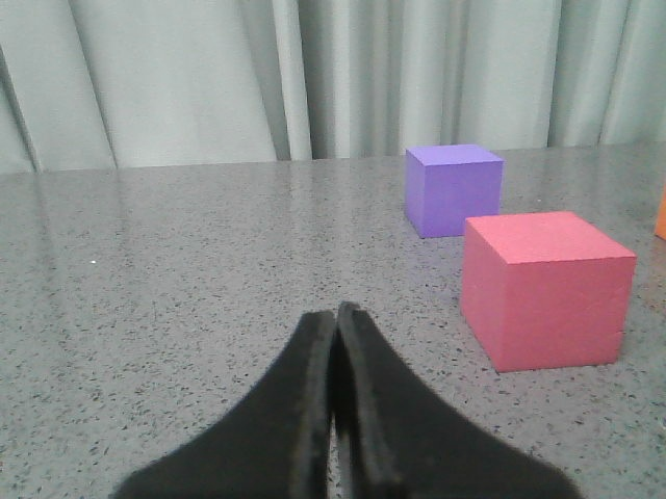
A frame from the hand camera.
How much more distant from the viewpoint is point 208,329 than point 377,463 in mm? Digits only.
229

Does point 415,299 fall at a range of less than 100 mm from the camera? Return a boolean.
False

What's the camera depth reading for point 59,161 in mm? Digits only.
627

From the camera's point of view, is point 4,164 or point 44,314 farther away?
point 4,164

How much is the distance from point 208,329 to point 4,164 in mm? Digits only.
482

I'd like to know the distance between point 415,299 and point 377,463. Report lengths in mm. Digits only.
255

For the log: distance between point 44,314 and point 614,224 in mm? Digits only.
422

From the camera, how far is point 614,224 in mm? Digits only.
419

